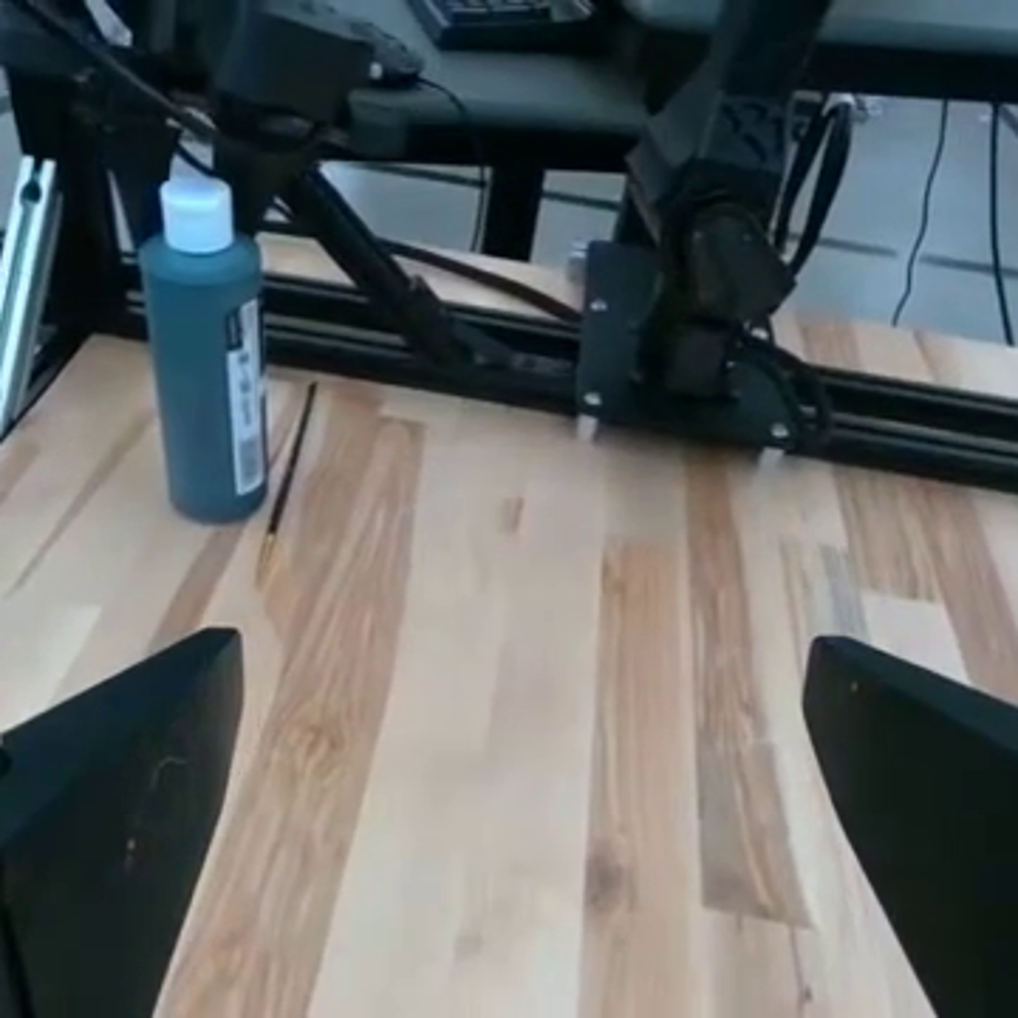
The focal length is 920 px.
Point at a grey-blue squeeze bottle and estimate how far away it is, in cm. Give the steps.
Location: (199, 264)
Opposite edges: (153, 351), (261, 349)
Span in pixels = √((261 − 153)² + (351 − 349)²) = 108 px
True span ≈ 4.6 cm
Distance from the camera = focal length × true span / span in pixels = 920 × 4.6 / 108 = 39.2 cm
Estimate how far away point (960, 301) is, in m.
2.656
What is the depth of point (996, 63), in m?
0.799
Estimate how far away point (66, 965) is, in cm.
6.8
